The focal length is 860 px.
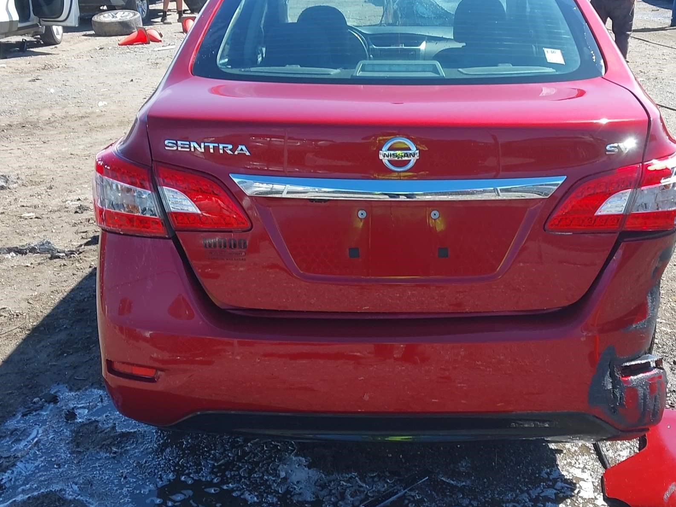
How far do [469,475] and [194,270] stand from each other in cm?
127

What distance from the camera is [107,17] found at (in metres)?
15.5

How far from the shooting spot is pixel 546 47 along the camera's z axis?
294cm

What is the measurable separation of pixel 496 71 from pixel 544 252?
2.48 feet

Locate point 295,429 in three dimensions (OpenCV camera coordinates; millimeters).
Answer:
(-122, 517, 2515)

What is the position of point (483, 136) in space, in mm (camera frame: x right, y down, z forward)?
(386, -312, 2263)

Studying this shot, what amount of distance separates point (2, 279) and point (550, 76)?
3400mm

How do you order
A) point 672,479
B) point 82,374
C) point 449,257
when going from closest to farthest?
point 449,257 → point 672,479 → point 82,374

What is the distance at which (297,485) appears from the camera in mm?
2975

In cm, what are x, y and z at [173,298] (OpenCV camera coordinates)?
(-46, 13, 246)

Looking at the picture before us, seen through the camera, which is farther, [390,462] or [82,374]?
[82,374]

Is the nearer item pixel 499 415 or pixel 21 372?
pixel 499 415

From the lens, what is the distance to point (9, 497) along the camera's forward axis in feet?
9.75

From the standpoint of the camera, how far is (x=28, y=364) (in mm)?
3879

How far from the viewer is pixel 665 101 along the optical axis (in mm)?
9240

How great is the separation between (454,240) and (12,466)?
1.87 metres

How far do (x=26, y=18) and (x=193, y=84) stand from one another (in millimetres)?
11695

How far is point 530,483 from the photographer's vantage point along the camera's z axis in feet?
9.68

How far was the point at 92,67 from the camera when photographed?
1225 cm

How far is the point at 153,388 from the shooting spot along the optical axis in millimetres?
2541

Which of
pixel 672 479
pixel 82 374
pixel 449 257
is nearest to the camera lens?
pixel 449 257

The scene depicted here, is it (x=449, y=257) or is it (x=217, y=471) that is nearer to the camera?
(x=449, y=257)

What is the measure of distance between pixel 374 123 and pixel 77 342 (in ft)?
7.57
